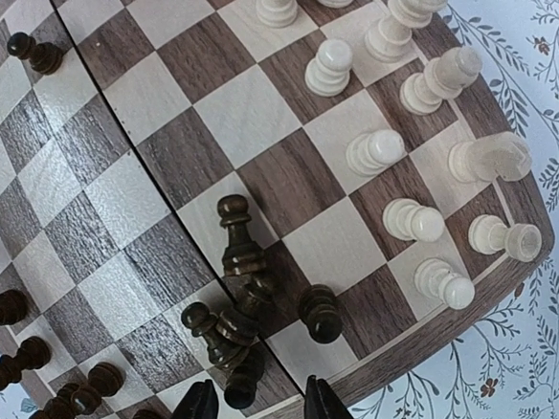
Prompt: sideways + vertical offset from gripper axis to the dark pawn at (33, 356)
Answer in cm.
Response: 10.9 cm to the left, then 2.3 cm down

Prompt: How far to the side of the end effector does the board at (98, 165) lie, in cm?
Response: 6.5 cm to the left

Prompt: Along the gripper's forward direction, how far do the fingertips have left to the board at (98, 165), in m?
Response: approximately 0.059 m

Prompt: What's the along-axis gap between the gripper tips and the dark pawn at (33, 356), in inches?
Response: approximately 1.0 in

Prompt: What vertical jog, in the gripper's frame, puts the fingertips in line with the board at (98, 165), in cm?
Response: 5.8 cm up

